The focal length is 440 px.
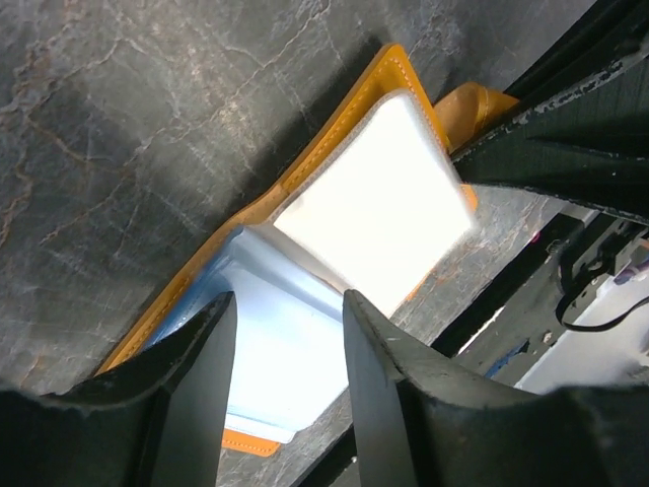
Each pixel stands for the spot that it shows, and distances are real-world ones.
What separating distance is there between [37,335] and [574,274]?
0.316m

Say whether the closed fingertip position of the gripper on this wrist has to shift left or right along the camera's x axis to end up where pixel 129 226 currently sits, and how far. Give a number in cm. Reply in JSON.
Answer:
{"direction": "left", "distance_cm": 4.4}

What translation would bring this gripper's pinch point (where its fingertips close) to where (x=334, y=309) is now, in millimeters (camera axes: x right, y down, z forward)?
(16, 7, 24)

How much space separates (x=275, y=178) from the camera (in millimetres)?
145

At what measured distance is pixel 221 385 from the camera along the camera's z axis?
0.373 ft

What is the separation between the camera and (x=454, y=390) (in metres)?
0.070

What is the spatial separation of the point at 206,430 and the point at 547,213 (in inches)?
9.44

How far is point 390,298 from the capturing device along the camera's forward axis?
194mm

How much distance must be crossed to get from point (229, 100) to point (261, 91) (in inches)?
0.41

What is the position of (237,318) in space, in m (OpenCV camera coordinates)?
(-0.030, 0.026, 0.151)

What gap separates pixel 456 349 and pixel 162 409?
9.87 inches

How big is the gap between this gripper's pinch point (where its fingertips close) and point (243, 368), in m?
0.036

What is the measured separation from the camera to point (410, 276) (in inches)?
7.63

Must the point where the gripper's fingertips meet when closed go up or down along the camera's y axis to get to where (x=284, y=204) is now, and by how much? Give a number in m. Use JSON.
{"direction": "up", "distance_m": 0.032}

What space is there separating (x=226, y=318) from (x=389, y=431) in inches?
2.34

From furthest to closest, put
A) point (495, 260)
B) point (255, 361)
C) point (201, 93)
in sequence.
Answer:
point (495, 260), point (255, 361), point (201, 93)

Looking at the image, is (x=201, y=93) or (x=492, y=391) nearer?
(x=492, y=391)

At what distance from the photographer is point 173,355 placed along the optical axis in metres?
0.087

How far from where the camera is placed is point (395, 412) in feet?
0.243

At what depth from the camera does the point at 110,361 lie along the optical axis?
14.0cm

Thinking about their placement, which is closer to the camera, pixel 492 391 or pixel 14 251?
pixel 492 391

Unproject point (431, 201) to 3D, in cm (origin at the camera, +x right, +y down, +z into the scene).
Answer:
(4.2, -1.7, 17.7)

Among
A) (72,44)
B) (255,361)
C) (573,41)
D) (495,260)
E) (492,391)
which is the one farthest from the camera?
(495,260)

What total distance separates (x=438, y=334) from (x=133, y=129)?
20.6 centimetres

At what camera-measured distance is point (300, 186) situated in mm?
145

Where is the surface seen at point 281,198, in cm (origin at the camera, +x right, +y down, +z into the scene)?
(-1.5, -1.5, 14.4)

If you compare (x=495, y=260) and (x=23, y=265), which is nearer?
(x=23, y=265)
